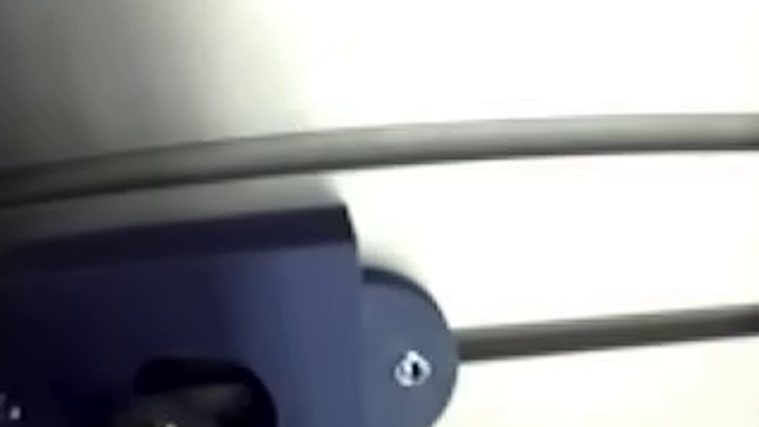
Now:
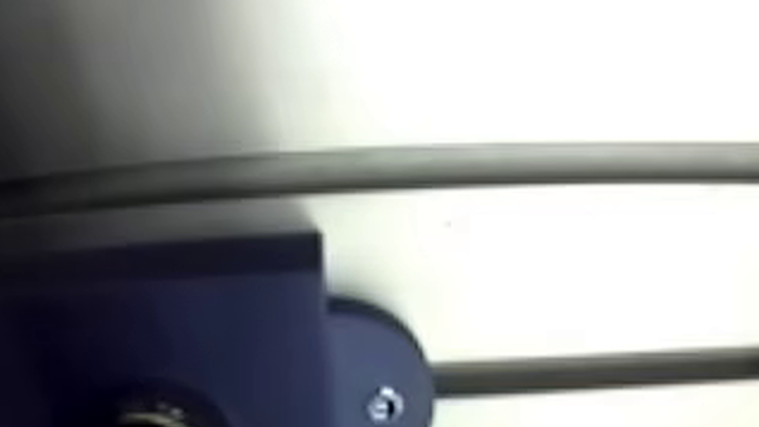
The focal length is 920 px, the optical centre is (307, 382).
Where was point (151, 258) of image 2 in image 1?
[176, 237]
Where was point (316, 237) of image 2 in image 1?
[342, 210]
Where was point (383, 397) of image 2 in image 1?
[409, 361]
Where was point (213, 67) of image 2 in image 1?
[230, 52]
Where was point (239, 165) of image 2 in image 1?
[253, 146]
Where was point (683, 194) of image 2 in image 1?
[675, 162]
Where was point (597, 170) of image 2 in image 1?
[594, 142]
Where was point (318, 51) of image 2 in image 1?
[331, 34]
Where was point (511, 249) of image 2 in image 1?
[516, 218]
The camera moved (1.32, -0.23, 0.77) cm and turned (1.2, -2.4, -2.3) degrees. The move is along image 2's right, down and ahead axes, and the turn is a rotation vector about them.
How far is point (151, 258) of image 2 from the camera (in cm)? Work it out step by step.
Same point in image 1: (176, 237)
Lens distortion: small
Corrected for the turn = (176, 237) rotated by (-1.2, 2.4, 2.3) degrees = (221, 253)
Shift in x = 221 - 151 = 70 px
Pixels from centre = 221 - 307 = -86 px
Depth = (focal length × move right - pixels from centre × move ahead) / shift = (920 × 1.32 - (-86) × 0.77) / 70 = (1214.4 - (-66.22)) / 70 = 1280.62 / 70 = 18.3 cm
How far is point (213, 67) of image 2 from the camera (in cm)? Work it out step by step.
Same point in image 1: (230, 52)
Lens distortion: too large to triangulate
Depth ≈ 17.7 cm
